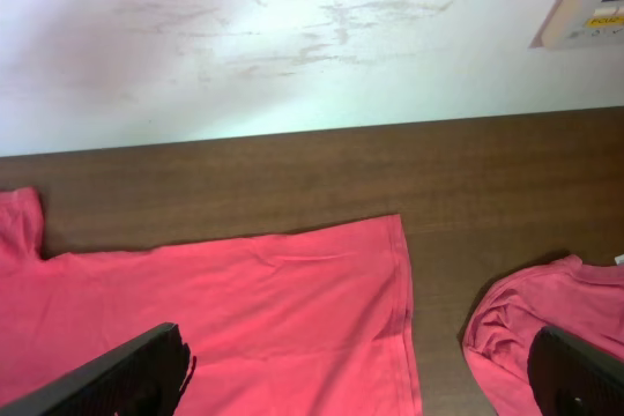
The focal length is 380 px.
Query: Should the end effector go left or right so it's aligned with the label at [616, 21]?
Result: Right, as far as I can tell.
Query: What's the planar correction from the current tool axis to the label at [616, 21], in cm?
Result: Move the gripper 22.8 cm right and 8.4 cm up.
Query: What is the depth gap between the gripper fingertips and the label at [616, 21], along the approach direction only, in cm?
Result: Still 29.9 cm.
